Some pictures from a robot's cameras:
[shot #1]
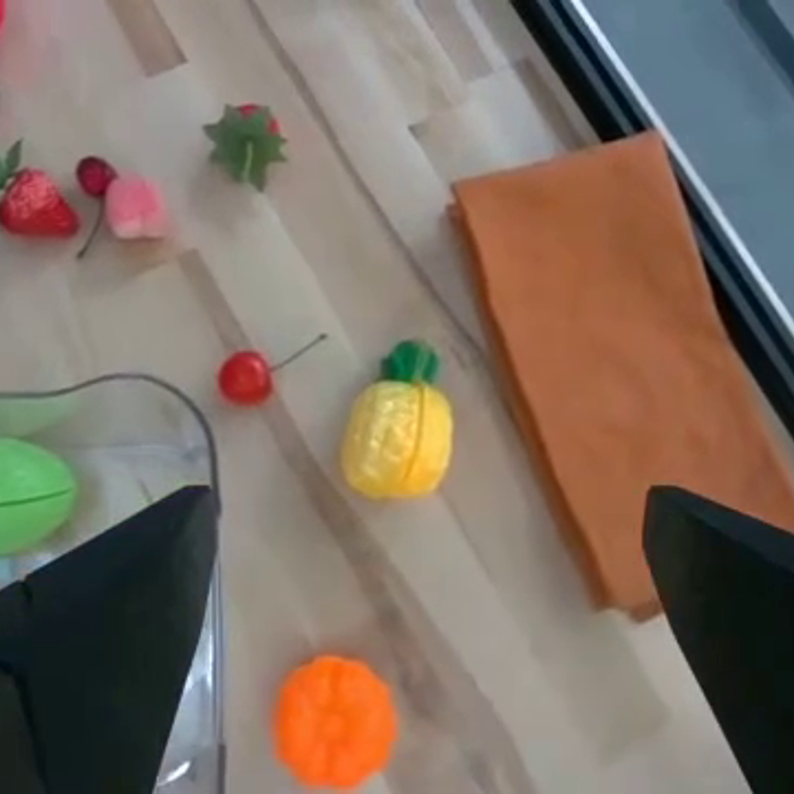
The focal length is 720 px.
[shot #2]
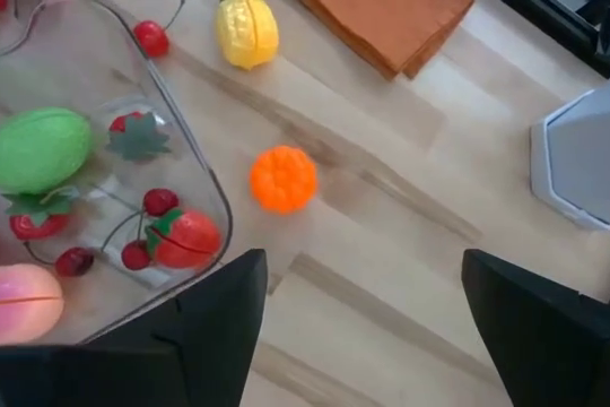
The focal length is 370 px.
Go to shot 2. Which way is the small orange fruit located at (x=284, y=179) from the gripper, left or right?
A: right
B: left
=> B
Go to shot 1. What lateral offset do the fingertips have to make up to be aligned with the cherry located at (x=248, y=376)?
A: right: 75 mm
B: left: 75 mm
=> B
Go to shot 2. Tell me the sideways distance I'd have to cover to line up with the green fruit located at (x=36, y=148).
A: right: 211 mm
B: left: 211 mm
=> B
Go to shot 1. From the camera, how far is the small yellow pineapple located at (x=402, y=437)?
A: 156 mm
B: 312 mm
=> B
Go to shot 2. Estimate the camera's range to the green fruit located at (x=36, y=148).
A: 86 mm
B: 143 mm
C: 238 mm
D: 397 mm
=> C
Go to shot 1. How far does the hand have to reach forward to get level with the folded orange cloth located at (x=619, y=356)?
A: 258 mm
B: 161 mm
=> A
